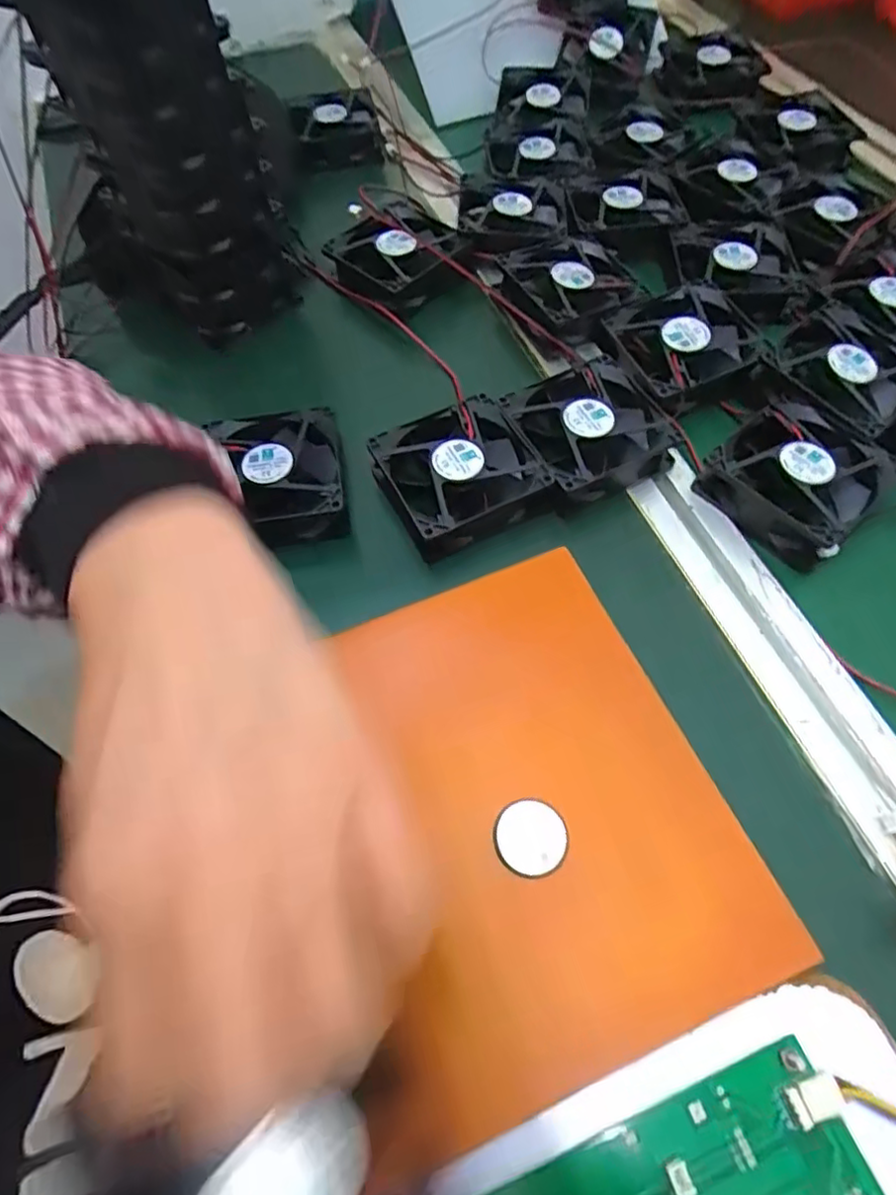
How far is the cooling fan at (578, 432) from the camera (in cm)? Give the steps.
Edge pixels: (557, 373), (630, 487)
True size: about 7.9 cm
Size in the image = sqrt((630 - 557)^2 + (487 - 373)^2) = 135 px
Focal length: about 630 px
Distance = focal length * true size / size in the image = 630 * 7.9 / 135 = 36.9 cm
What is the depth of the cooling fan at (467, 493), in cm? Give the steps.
Edge pixels: (391, 506), (525, 444)
True size: about 8.5 cm
Size in the image = sqrt((525 - 391)^2 + (506 - 444)^2) = 148 px
Distance = focal length * true size / size in the image = 630 * 8.5 / 148 = 36.2 cm
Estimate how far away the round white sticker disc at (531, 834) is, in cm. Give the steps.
Edge pixels: (531, 798), (531, 879)
True size: about 3.3 cm
Size in the image = 879 - 798 = 81 px
Distance = focal length * true size / size in the image = 630 * 3.3 / 81 = 25.7 cm
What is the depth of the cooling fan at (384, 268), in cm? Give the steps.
Edge pixels: (322, 251), (463, 251)
True size: about 10.1 cm
Size in the image = 463 - 322 = 141 px
Distance = focal length * true size / size in the image = 630 * 10.1 / 141 = 45.1 cm
